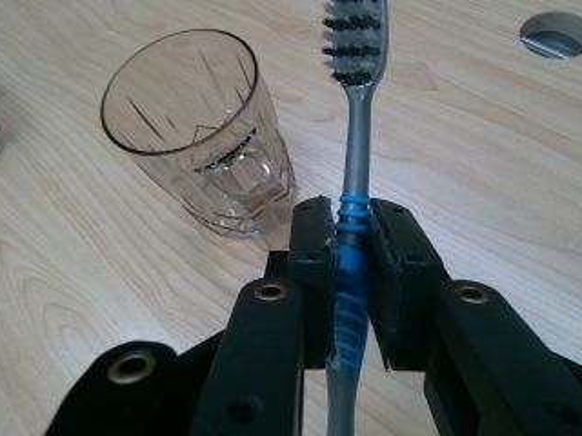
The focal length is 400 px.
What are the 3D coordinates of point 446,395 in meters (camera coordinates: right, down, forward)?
(0.028, 0.032, 0.069)

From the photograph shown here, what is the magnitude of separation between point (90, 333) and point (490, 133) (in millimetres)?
287

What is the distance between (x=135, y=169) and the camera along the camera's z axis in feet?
1.006

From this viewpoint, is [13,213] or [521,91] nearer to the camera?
[521,91]

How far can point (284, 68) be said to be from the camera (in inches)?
12.68

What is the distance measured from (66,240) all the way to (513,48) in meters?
0.355

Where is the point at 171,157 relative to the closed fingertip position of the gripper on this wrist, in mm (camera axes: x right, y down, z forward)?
(-66, -32, 58)

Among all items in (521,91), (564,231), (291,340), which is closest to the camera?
(291,340)

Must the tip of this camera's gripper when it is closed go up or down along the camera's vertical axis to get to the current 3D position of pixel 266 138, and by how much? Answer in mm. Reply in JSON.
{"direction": "up", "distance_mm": 45}

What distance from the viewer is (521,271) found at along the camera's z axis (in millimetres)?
211

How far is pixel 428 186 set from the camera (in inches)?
9.71

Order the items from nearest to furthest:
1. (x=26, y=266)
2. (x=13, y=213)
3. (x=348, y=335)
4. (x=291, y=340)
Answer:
(x=291, y=340)
(x=348, y=335)
(x=26, y=266)
(x=13, y=213)

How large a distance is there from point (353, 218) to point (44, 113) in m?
0.363

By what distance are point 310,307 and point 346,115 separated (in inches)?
9.04

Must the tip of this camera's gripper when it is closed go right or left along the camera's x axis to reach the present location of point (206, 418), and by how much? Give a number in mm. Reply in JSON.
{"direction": "left", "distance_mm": 26}

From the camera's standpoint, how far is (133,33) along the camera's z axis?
386 mm

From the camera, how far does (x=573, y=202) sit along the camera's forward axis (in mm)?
221

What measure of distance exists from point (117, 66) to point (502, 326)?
394mm

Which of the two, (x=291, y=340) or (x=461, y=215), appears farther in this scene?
(x=461, y=215)

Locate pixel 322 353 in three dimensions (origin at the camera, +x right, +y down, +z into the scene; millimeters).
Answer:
(7, 28, 81)

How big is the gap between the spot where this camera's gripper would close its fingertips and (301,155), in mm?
175

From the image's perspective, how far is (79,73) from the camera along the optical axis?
14.81 inches

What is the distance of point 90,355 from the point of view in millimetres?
246

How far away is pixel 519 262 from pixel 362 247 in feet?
0.533

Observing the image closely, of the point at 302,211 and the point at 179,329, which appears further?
the point at 179,329

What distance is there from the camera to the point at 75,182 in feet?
1.032

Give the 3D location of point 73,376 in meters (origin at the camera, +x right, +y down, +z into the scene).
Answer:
(-0.129, 0.095, 0.242)
